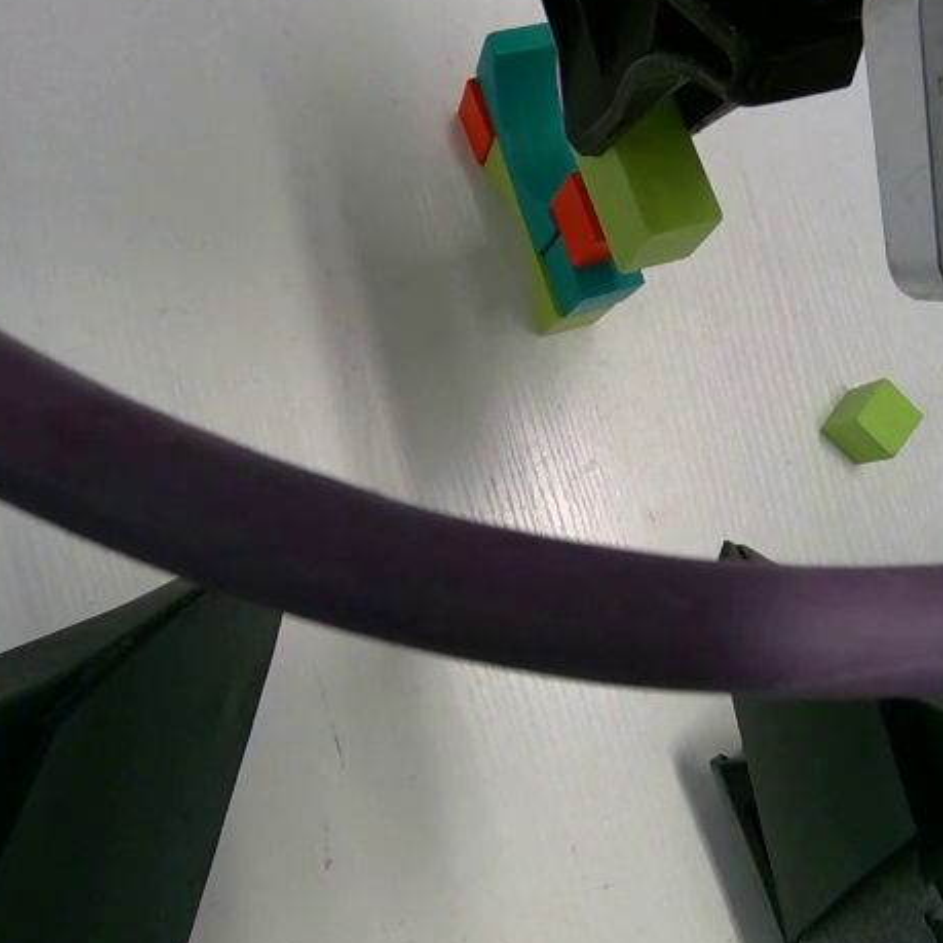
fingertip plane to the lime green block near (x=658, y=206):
117 mm.
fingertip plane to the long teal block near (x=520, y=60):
213 mm.
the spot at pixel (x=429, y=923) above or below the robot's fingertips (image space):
Below.
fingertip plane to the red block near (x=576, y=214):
152 mm.
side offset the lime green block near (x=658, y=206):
Right by 40 mm.
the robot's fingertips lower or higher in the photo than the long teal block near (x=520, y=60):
Lower.
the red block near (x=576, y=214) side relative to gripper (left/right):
Right.
